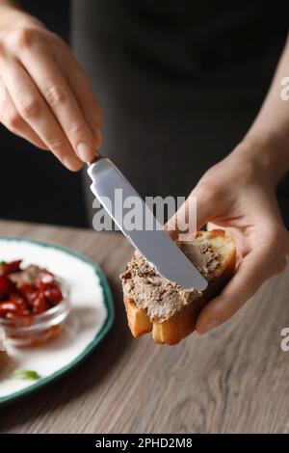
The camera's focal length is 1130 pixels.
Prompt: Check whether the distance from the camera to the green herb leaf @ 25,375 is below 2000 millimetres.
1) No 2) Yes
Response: 2

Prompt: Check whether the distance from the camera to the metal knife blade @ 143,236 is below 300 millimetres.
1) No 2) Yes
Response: 1

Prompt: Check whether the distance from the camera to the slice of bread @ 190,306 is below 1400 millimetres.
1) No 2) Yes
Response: 2

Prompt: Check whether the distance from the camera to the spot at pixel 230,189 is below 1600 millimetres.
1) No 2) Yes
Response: 2

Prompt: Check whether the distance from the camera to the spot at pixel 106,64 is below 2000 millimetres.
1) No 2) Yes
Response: 2

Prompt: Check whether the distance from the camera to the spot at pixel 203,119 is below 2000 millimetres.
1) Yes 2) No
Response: 1

